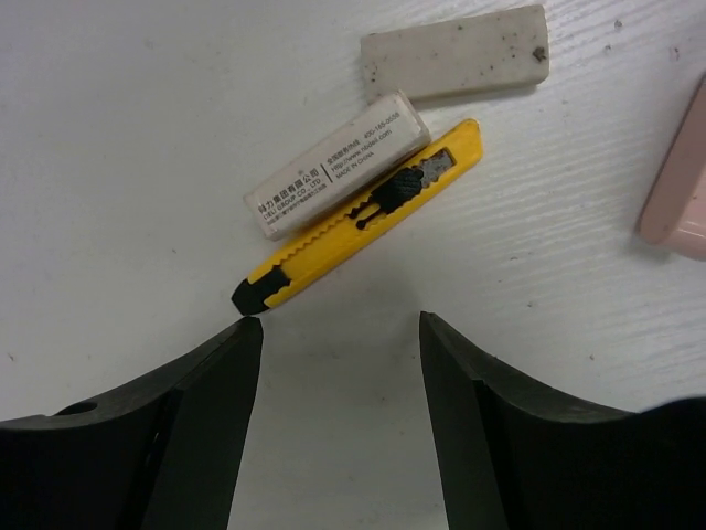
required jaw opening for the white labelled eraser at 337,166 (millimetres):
16
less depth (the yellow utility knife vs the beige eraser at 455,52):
beige eraser
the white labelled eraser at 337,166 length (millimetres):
53
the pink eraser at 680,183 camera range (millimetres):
121
